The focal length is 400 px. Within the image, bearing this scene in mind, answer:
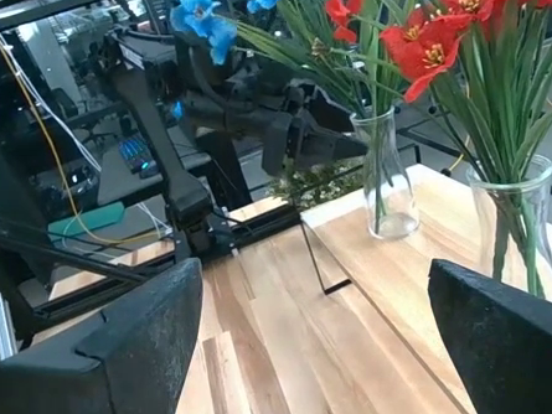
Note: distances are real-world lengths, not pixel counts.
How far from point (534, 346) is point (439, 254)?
0.360m

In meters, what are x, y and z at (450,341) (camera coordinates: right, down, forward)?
(0.041, 0.032, 0.094)

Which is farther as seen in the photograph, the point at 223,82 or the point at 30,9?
the point at 30,9

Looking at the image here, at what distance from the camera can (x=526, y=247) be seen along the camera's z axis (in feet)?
0.773

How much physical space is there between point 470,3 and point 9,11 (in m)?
3.736

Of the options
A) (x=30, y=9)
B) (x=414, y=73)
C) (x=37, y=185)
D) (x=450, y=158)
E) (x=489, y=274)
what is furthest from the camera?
(x=37, y=185)

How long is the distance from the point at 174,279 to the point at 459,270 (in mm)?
66

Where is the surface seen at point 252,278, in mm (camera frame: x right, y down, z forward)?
(-41, 127, 722)

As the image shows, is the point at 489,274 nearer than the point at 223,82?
Yes

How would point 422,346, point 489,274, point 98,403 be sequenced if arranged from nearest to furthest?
1. point 98,403
2. point 489,274
3. point 422,346

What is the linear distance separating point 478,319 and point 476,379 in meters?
0.013

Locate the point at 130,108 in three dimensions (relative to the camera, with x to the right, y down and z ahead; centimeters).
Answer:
(-24.3, -16.5, 67.7)

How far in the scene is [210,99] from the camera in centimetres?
42.6

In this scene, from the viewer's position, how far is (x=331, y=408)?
0.456 meters

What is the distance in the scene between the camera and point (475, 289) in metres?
0.083

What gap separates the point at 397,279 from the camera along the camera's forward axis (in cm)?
39.2

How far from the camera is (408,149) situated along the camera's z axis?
9.783ft

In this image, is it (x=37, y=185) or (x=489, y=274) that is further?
(x=37, y=185)

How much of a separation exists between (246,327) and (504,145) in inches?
19.22

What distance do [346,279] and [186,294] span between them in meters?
0.571

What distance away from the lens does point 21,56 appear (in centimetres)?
310.5

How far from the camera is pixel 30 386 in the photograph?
0.145ft

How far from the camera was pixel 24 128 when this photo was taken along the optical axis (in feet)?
10.740
